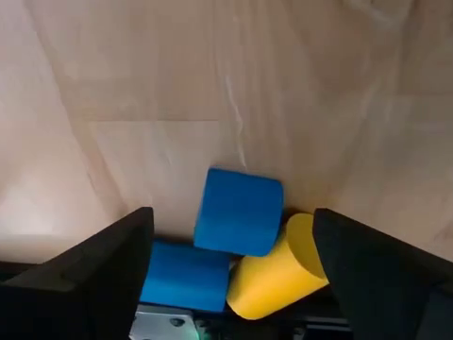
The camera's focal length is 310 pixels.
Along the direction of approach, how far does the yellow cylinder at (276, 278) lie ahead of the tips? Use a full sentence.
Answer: Ignoring sideways offset, the yellow cylinder at (276, 278) is ahead of the fingertips along the gripper's pointing direction by 0.9 centimetres.
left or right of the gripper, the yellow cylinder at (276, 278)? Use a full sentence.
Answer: With the gripper as reference, the yellow cylinder at (276, 278) sits to the right.
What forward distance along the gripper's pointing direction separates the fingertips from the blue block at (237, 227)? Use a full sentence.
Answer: The fingertips would draw even with the blue block at (237, 227) after a forward move of 0.5 centimetres.
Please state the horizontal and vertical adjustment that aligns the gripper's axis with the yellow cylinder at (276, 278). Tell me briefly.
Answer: Shift 2.0 centimetres right and 3.0 centimetres down.
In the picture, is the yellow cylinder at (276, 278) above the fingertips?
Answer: No.
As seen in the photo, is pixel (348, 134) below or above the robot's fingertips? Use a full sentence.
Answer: In the photo, pixel (348, 134) is above the robot's fingertips.
